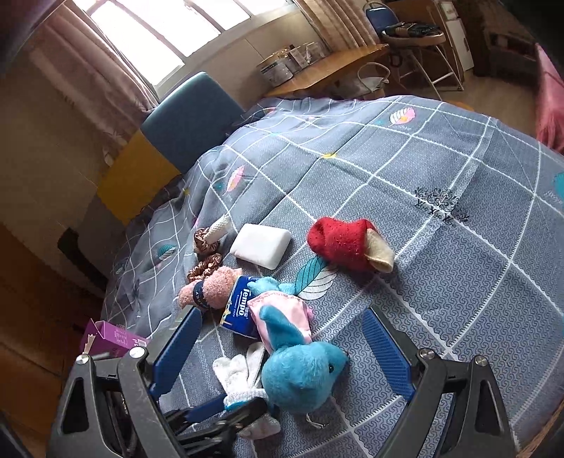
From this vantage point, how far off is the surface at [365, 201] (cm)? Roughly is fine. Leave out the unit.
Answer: 26
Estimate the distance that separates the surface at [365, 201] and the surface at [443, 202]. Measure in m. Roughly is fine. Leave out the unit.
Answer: 0.10
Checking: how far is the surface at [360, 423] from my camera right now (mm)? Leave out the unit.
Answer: 128
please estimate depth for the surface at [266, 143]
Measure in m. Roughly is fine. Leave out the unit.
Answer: 0.45
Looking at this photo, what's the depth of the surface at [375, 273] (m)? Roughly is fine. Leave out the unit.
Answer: 0.20
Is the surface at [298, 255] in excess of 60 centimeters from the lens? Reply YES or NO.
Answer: NO
